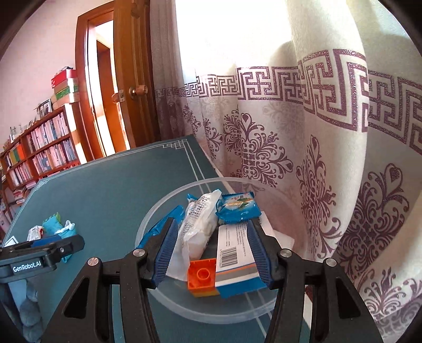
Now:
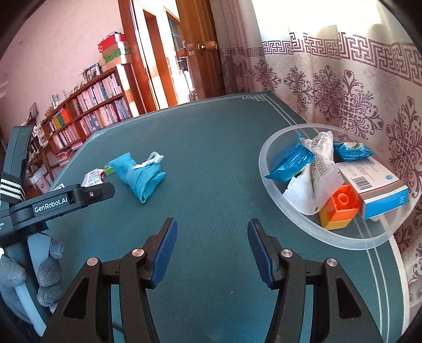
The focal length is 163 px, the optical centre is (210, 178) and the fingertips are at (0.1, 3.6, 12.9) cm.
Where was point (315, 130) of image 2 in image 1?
[211, 185]
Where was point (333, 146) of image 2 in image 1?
[216, 208]
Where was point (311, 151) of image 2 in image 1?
[186, 219]
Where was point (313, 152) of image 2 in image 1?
[187, 221]
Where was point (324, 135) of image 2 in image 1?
[204, 198]
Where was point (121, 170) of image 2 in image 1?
[50, 232]
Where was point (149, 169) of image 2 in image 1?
[66, 235]
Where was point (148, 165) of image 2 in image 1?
[65, 231]
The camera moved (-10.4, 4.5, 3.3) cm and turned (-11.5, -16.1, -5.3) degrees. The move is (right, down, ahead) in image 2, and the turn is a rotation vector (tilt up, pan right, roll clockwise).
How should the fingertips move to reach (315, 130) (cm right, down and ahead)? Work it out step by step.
Match in image 1: (211, 185)
Lens distortion: too large to triangulate
Estimated depth: about 23.7 cm
Right of the camera: about 18.5 cm
Down from the camera: about -8.5 cm
From the fingertips = (right, down, depth) - fingertips = (18.5, -8.5, 23.7) - (0.1, 3.6, 12.9) = (18.4, -12.1, 10.8) cm
Between the fingers? no
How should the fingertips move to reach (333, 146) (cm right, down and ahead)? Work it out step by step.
Match in image 1: (216, 208)
Lens distortion: too large to triangulate
Estimated depth: about 17.2 cm
Right of the camera: about 16.7 cm
Down from the camera: about -4.3 cm
From the fingertips = (right, down, depth) - fingertips = (16.7, -4.3, 17.2) - (0.1, 3.6, 12.9) = (16.6, -7.9, 4.3) cm
Between the fingers? no
